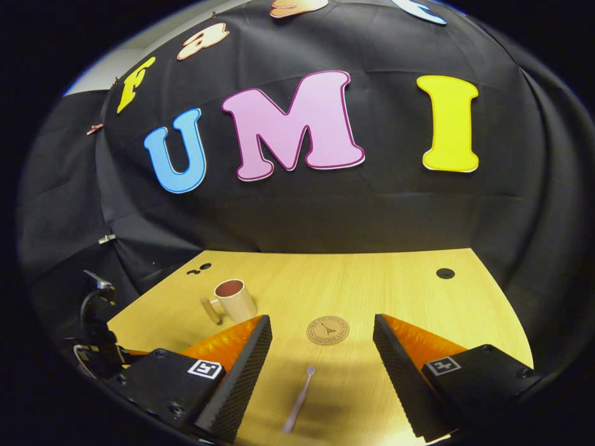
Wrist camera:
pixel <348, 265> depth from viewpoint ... 59.4cm
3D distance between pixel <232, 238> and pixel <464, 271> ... 80.7cm
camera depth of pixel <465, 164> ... 38.1cm
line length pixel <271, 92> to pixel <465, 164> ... 55.6cm
